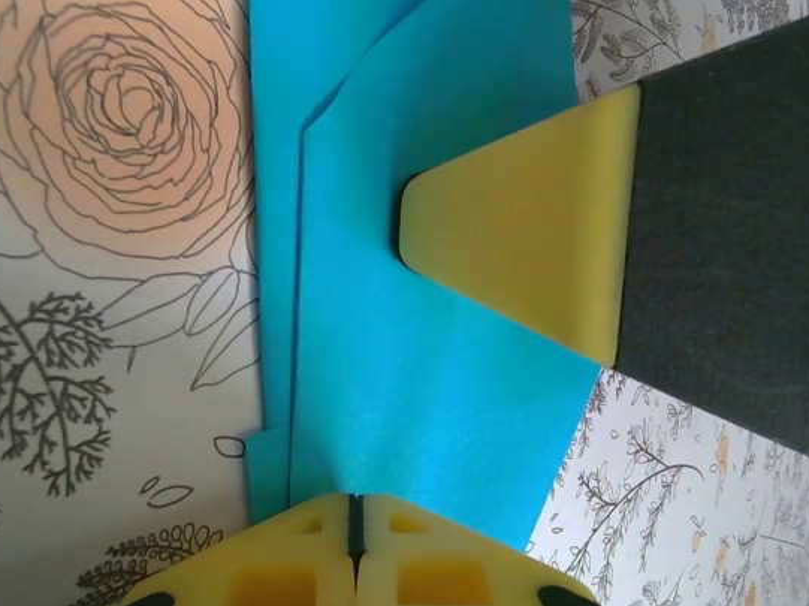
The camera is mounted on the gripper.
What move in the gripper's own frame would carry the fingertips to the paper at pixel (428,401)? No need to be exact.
right: 1 centimetre, then up: 1 centimetre, then forward: 2 centimetres
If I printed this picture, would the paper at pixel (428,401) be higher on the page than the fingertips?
yes
